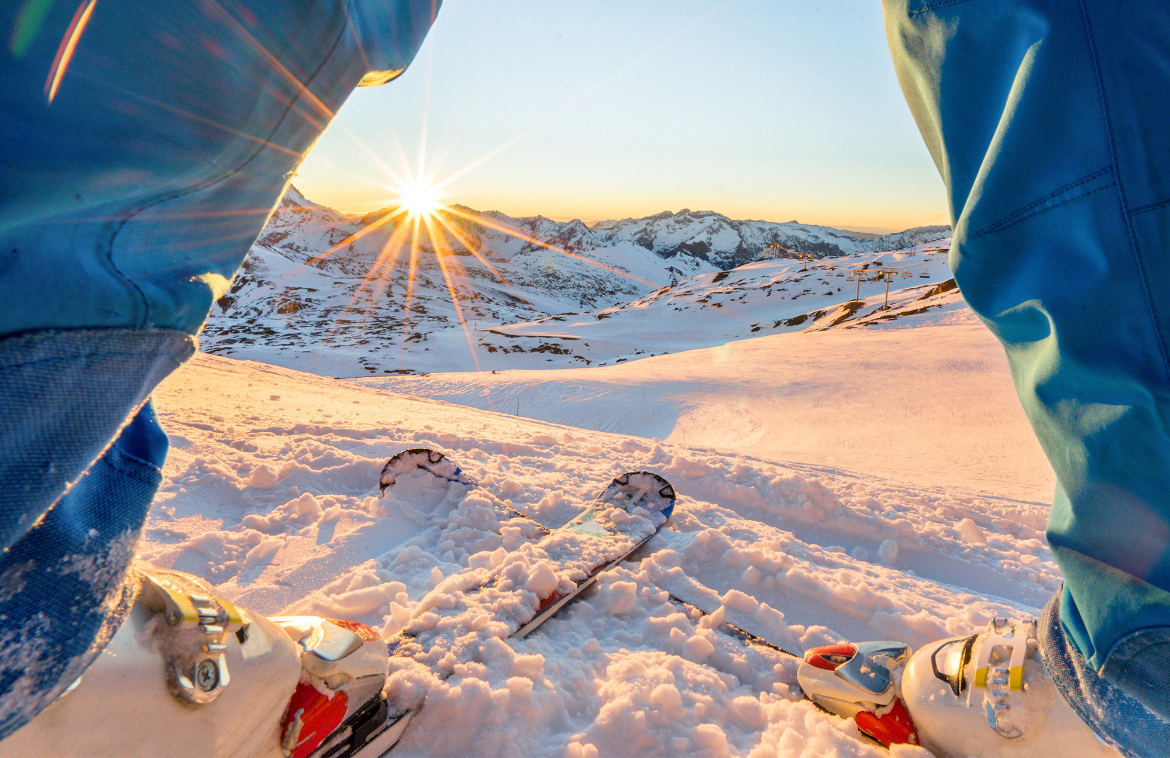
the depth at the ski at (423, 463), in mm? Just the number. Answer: 716
